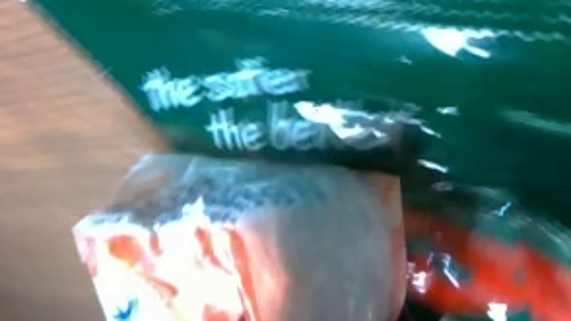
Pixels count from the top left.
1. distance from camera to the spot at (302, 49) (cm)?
9.1 cm from the camera.
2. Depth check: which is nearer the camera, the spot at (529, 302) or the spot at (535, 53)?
The spot at (535, 53), I think.
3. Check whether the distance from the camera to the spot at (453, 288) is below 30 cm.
Yes
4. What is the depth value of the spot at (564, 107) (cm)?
Approximately 8.0 cm.
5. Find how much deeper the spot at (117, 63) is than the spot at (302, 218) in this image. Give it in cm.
2.7 cm.
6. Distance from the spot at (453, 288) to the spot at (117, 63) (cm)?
Somewhere around 6.9 cm.
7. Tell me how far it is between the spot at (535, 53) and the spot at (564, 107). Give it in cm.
Approximately 1.0 cm.
